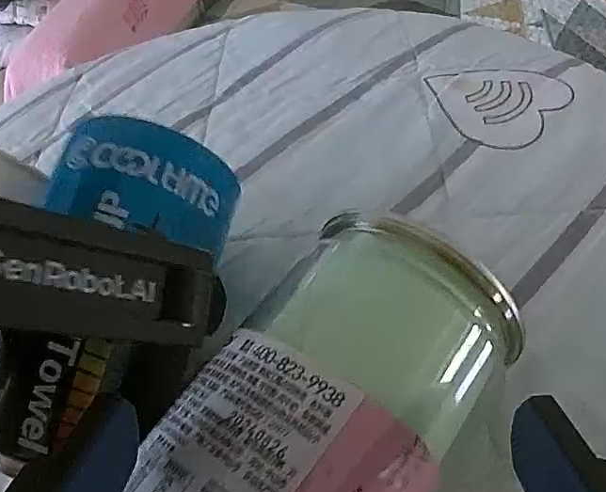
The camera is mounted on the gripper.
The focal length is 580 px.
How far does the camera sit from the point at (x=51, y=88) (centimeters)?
35.9

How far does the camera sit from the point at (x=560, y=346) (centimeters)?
17.1

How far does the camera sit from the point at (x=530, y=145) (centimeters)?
22.8

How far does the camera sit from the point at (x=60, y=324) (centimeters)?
9.2

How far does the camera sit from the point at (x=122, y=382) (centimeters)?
15.3

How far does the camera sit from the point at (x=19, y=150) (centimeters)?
31.8

